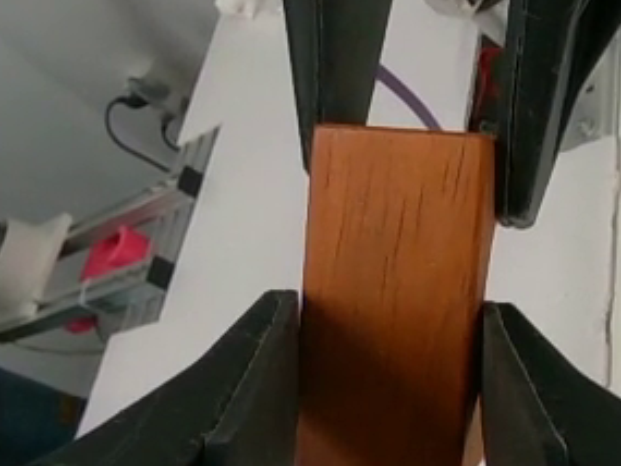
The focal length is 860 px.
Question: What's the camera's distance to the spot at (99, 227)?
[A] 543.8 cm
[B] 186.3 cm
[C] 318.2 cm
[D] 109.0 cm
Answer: [D]

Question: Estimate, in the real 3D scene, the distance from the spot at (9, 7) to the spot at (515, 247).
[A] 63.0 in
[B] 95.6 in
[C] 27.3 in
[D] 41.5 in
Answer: [D]

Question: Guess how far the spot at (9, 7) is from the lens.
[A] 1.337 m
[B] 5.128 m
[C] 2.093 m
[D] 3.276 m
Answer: [A]

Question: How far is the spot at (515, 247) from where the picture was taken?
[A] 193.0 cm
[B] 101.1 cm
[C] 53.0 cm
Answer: [C]

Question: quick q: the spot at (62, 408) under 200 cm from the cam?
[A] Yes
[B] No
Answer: [A]

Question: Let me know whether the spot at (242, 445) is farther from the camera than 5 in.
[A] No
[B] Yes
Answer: [A]

